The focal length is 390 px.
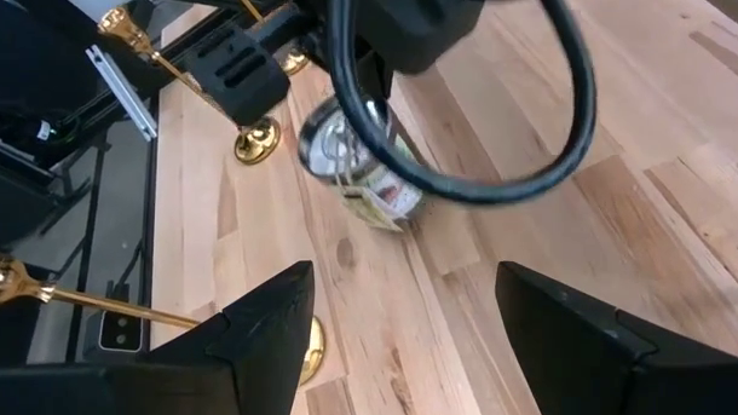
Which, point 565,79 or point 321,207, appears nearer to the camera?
point 565,79

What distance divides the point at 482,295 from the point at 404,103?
0.700 ft

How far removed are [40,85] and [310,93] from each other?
1.648ft

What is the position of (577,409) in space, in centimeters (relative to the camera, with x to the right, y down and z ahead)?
(3.9, 3.8, 7.2)

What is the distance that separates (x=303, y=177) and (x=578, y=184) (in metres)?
0.268

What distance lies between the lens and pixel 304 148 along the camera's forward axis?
28.9 cm

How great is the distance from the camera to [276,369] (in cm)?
7.5

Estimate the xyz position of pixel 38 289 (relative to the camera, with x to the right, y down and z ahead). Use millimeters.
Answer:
(-156, 39, 185)

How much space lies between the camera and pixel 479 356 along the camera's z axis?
0.276 meters

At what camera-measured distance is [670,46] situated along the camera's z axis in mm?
306

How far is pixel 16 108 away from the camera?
66.9 cm

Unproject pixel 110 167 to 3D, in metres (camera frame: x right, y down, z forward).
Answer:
(-1.580, -0.244, 2.399)

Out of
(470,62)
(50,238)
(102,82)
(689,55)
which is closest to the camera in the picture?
(689,55)

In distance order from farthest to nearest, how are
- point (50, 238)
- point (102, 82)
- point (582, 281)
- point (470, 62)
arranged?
point (50, 238) → point (102, 82) → point (470, 62) → point (582, 281)

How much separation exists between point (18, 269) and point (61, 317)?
2.319 m

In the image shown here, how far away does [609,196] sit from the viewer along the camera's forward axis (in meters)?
0.282

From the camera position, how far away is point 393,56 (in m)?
0.178

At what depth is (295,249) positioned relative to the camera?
0.391 meters

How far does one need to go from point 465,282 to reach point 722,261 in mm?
161

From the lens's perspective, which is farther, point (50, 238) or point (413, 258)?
point (50, 238)

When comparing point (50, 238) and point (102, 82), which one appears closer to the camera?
point (102, 82)

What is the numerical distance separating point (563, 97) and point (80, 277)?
2.430m

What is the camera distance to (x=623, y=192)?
0.278 meters
